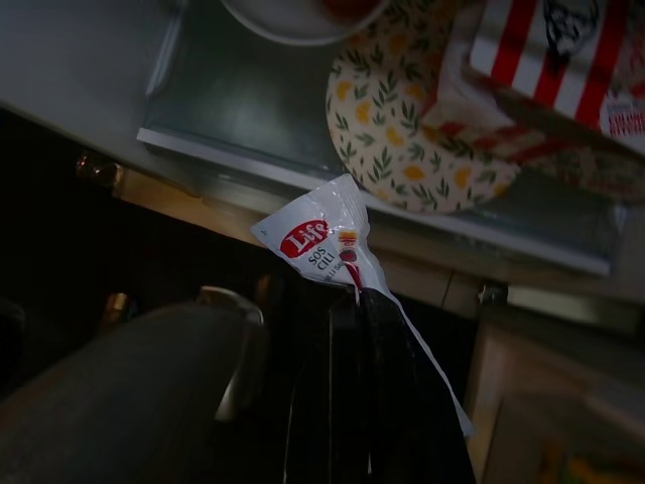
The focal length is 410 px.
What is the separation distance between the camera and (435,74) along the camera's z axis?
0.290 m

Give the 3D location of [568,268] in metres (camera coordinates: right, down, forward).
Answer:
(0.190, 0.024, 0.311)

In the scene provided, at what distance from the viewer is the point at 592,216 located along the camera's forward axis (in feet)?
0.970

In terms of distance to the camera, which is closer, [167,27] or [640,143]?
[640,143]

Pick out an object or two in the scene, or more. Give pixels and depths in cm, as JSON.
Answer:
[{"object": "chili sauce sachet", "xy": [319, 243], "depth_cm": 12.6}, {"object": "floral plate", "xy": [403, 132], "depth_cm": 29.5}, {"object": "open fridge shelf", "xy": [303, 122], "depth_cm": 30.9}]

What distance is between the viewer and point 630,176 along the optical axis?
9.73 inches

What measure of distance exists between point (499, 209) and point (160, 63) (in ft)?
0.894

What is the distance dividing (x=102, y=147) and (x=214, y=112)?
3.28 inches

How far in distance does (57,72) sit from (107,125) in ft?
0.181

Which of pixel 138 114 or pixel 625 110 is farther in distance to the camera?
pixel 138 114

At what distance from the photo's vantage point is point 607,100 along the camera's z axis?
0.697ft

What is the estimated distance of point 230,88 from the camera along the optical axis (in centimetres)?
31.0

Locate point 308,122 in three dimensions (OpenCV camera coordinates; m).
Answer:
(-0.011, -0.087, 0.308)

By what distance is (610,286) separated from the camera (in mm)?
294

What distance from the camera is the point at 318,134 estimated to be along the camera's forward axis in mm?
307

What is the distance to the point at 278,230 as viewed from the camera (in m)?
0.132

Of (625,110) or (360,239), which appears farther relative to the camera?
(625,110)

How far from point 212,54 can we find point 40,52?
0.129 meters
